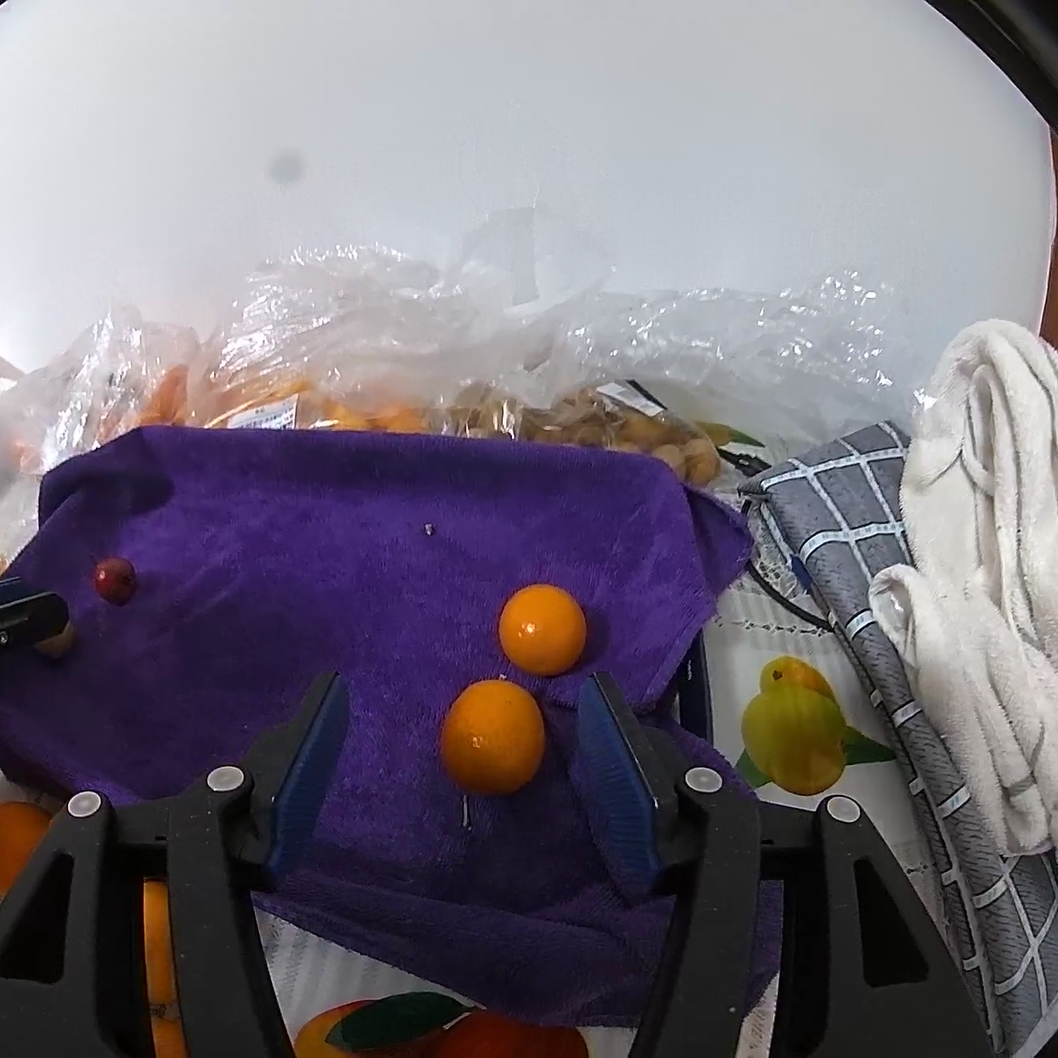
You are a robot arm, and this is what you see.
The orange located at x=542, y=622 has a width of 3.1cm.
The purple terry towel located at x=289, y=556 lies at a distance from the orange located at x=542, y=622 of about 13.2cm.
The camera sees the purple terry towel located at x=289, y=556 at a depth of 23.3cm.
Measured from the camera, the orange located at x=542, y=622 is 16.7cm away.
